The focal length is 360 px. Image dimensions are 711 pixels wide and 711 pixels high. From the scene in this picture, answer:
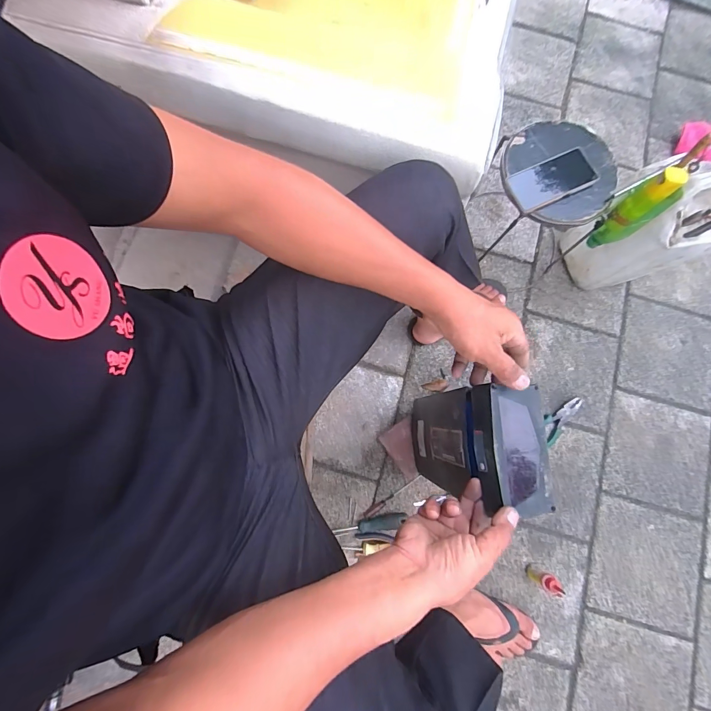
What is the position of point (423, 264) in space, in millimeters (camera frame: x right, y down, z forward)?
(72, -96, 385)

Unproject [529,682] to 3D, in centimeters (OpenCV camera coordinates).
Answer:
(35.3, 66.6, 74.1)

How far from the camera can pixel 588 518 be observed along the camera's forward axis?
2.663 feet

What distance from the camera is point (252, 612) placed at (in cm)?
33.5

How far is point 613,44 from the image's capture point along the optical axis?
1068 mm

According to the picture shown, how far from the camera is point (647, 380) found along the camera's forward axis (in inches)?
34.55

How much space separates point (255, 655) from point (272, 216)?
372 mm

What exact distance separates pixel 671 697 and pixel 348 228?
1.11m

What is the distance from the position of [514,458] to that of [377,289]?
0.25 m

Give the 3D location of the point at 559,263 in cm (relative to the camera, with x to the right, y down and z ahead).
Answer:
(52.7, -23.7, 94.1)

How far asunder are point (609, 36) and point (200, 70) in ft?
3.98

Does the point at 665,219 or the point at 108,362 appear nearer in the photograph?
the point at 108,362

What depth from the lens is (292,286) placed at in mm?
429

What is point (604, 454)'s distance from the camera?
845 millimetres

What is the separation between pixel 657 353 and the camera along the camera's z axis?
0.89m

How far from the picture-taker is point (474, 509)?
447 millimetres

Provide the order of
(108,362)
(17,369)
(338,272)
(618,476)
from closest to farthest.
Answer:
1. (17,369)
2. (108,362)
3. (338,272)
4. (618,476)

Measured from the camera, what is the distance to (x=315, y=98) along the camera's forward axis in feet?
1.85

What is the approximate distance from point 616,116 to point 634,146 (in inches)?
4.03

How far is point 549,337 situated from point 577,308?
111mm

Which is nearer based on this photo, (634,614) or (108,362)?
(108,362)

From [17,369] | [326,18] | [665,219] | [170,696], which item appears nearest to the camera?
[17,369]
